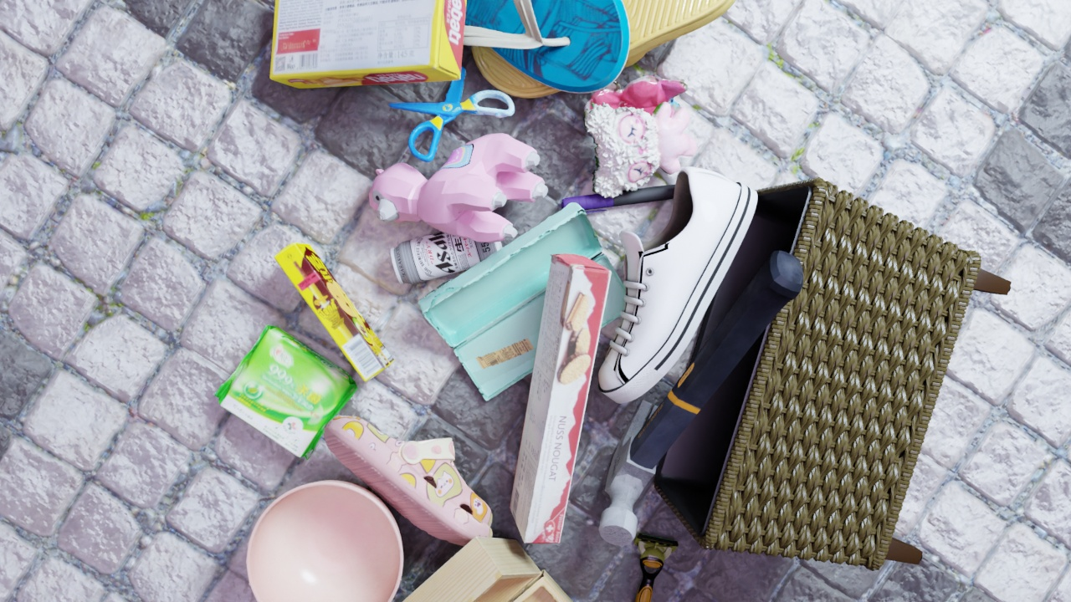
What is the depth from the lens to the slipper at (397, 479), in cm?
76.3
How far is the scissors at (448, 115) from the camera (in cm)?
74.3
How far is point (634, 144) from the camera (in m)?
0.722
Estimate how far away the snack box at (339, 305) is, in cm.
75.5
